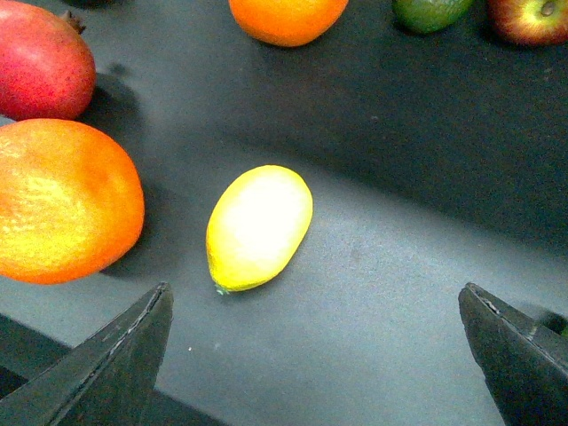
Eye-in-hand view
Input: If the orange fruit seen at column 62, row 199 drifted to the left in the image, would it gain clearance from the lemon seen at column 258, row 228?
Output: yes
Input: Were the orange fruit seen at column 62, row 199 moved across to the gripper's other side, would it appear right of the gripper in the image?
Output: yes
